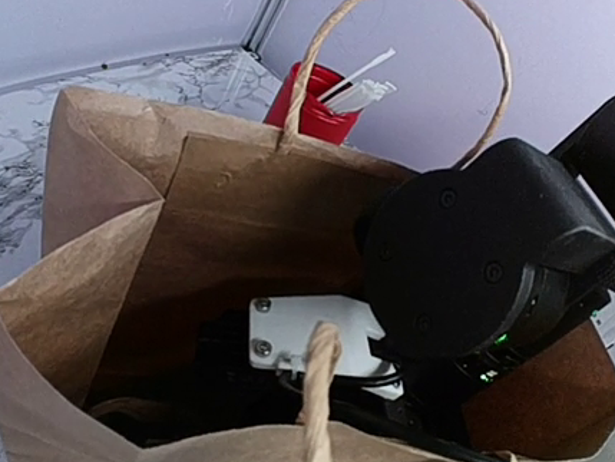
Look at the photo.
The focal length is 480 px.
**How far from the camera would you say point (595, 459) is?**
58.9 cm

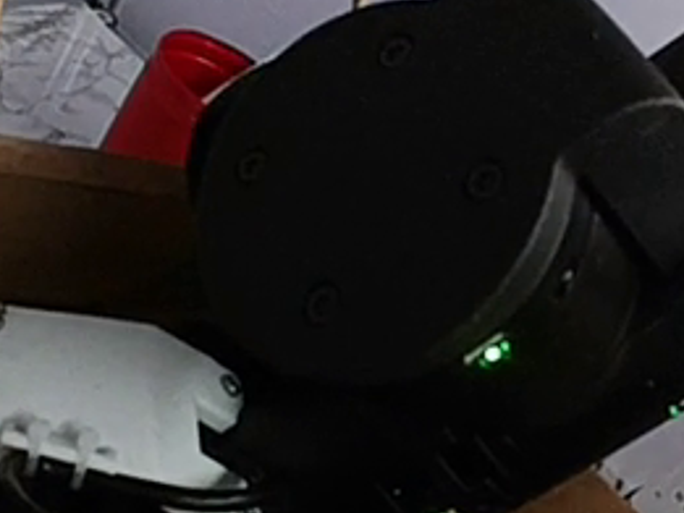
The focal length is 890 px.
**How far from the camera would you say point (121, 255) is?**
21.0 cm

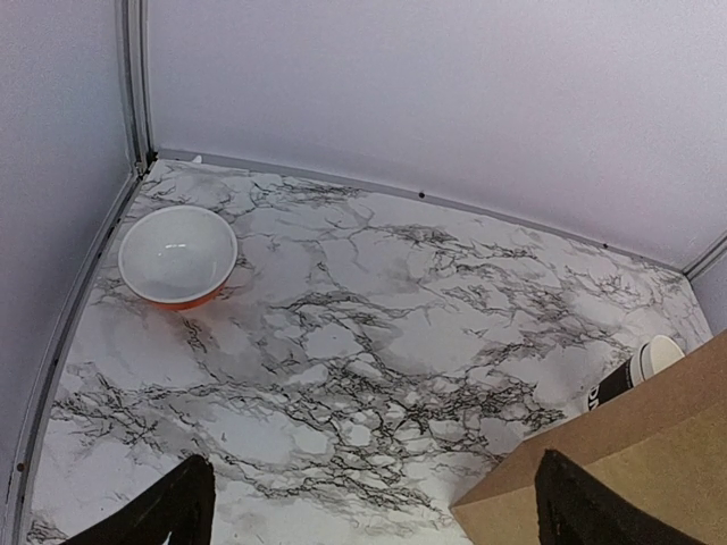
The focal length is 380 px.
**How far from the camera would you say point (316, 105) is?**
46.8 cm

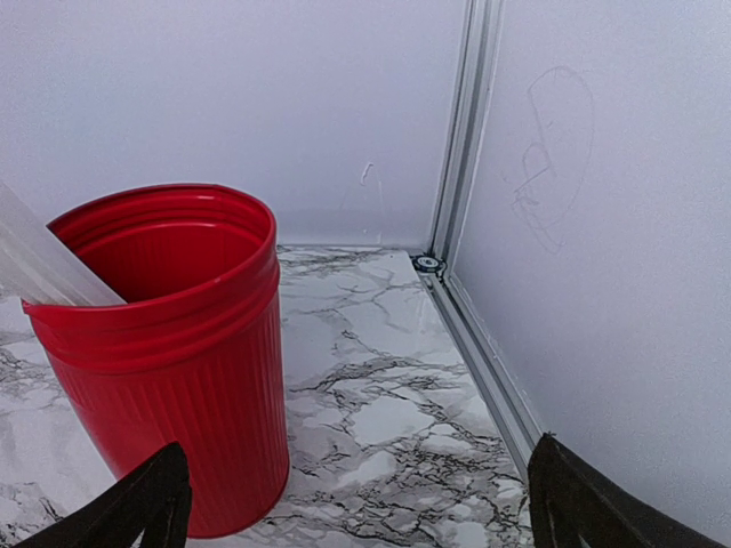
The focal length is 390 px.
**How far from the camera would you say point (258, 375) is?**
14.2 cm

